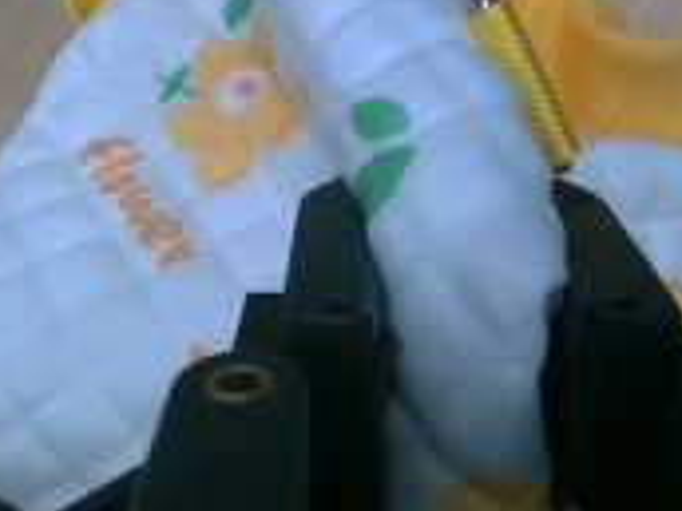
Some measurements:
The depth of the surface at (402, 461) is 8.6 centimeters.
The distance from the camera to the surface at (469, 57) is 9.0 centimeters.
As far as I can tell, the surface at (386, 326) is 8.6 centimeters from the camera.
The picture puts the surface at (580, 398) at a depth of 7.8 centimeters.
